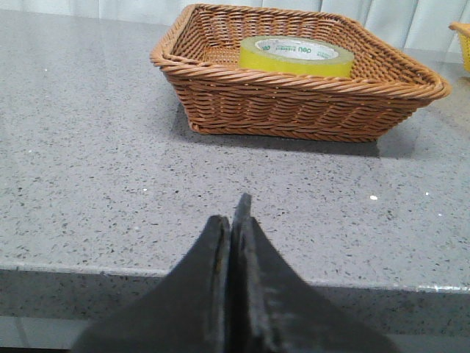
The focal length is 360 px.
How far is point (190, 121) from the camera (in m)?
0.319
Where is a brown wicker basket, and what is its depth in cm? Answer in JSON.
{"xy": [225, 98], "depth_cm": 28.1}
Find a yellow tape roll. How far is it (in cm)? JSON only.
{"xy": [316, 53], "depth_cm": 38.6}
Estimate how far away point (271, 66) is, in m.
0.315
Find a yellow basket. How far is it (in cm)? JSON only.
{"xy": [459, 26], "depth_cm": 57.4}
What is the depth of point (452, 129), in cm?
38.3
